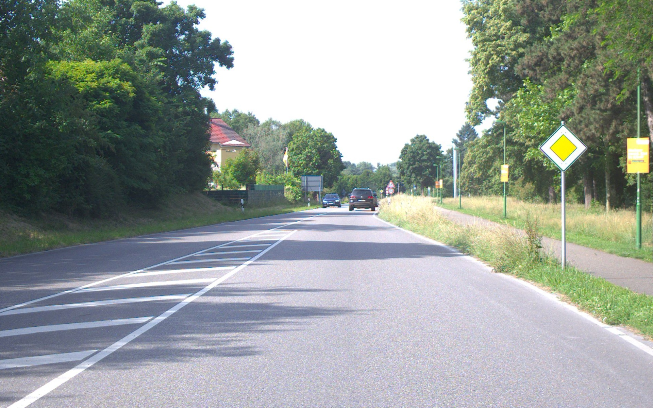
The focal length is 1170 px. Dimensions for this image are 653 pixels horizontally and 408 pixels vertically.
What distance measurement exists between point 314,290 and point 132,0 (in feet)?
165

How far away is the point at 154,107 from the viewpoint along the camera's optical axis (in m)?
52.4

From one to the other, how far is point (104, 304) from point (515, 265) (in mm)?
9039

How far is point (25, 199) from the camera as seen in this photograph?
1608 inches

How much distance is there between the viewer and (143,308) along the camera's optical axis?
49.6 ft

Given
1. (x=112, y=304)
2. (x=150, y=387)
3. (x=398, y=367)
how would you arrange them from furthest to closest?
1. (x=112, y=304)
2. (x=398, y=367)
3. (x=150, y=387)

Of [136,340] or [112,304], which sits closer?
[136,340]

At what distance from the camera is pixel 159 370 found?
9.90 meters

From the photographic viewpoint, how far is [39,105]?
4116 centimetres

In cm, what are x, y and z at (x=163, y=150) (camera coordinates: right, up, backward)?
(-802, 247, -5804)

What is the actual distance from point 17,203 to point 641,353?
31996mm

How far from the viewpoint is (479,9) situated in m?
71.9

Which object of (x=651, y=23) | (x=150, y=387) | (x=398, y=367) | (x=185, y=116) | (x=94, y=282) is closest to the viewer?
(x=150, y=387)

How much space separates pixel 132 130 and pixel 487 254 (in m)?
26.0

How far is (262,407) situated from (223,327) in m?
4.82

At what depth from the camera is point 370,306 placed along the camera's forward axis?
51.2ft

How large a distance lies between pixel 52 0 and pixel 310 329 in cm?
3376

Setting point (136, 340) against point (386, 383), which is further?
point (136, 340)

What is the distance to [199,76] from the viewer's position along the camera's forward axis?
66.8 metres

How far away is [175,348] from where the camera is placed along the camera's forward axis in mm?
11383

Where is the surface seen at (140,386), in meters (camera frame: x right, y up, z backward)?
(-1.44, -1.46, -9.17)

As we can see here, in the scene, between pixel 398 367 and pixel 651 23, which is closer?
pixel 398 367

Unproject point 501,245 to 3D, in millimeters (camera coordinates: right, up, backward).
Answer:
(3603, -929, -23711)
